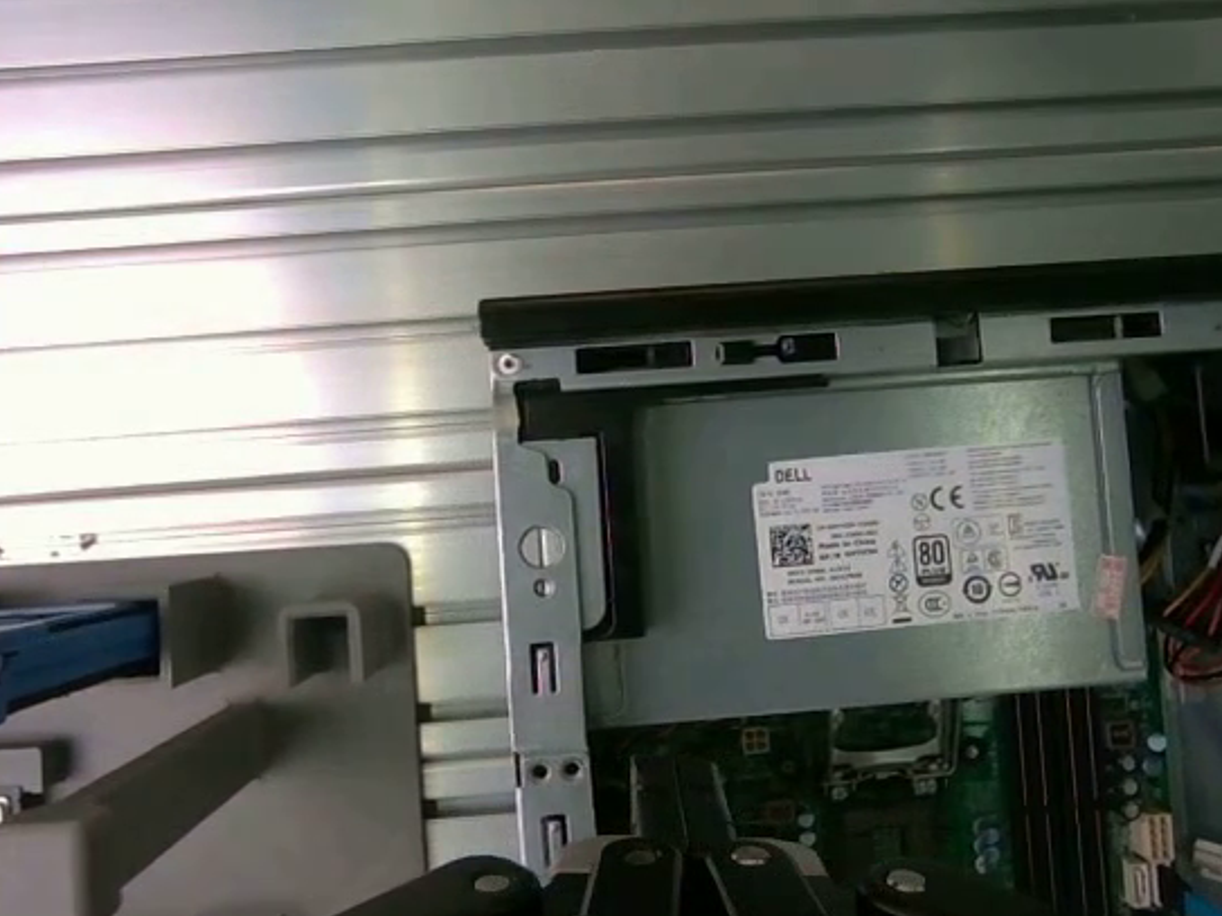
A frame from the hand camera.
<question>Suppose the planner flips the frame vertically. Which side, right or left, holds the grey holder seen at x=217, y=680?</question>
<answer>left</answer>
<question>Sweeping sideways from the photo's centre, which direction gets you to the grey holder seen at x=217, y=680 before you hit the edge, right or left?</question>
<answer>left</answer>
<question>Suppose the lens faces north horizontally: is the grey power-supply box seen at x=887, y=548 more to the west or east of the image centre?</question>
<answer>east</answer>
